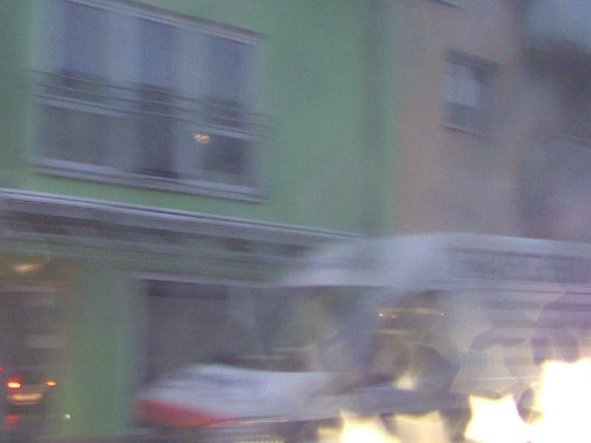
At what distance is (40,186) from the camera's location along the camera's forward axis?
31.9 feet

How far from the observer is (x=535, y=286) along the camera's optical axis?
784 centimetres

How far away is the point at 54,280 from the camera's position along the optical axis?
400 inches

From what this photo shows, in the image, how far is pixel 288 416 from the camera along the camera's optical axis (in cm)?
621

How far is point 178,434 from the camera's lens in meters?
6.35

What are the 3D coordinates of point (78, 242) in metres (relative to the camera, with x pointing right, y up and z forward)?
(-2.60, -0.23, 9.90)

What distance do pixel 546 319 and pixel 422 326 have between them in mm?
1400

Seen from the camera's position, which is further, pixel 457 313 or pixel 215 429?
pixel 457 313

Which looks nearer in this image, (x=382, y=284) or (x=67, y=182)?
(x=382, y=284)

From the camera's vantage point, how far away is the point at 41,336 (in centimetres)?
1022

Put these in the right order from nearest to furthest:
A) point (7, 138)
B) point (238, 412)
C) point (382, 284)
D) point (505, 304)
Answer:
point (238, 412) < point (382, 284) < point (505, 304) < point (7, 138)

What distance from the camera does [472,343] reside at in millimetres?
7291

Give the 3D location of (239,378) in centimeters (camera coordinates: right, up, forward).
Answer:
(-44, -117, 646)

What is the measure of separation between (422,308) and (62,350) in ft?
15.9

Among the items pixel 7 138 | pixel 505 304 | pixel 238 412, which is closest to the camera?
pixel 238 412

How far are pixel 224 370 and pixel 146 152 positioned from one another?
4524mm

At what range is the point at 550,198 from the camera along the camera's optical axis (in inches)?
599

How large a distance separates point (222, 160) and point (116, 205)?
1879 millimetres

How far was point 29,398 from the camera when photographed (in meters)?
10.1

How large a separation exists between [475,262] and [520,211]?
869 centimetres

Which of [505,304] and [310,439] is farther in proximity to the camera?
[505,304]

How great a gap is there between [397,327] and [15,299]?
18.2ft

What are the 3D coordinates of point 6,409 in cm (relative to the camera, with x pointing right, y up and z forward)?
(-368, -227, 1026)
